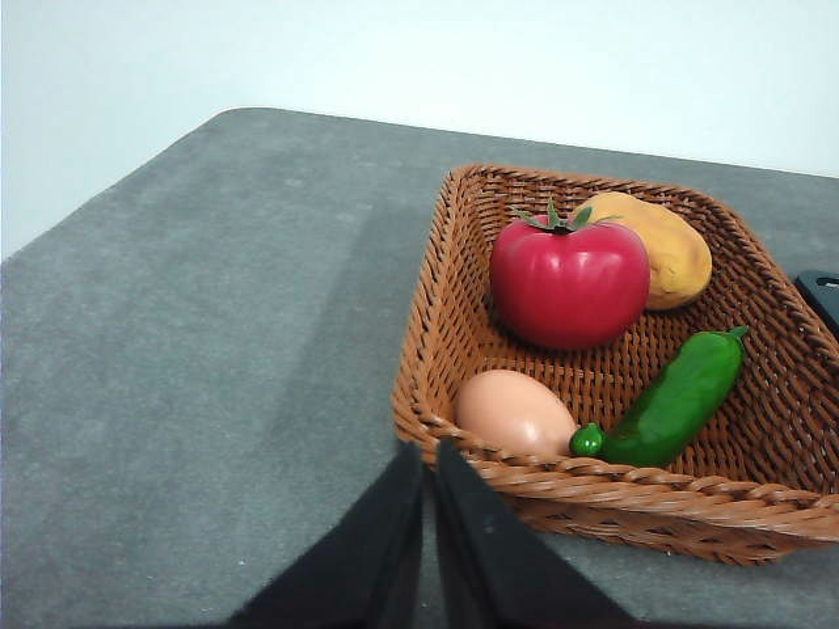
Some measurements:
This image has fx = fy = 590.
With the camera turning rightward, would whatever is at the centre of the current view leave the shot earlier or later than the red tomato near <569, 291>? -> earlier
If this photo were flipped upside down, would the red tomato near <569, 291> appear below the green pepper near <674, 406>? -> yes
Which way should the green pepper near <674, 406> slide to get farther from the centre of the photo, right or left? -> right
